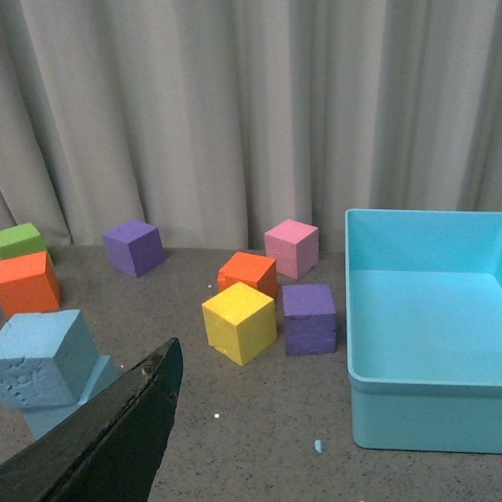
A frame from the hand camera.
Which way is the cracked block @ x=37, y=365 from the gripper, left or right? Left
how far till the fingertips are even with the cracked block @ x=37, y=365 0.161 meters
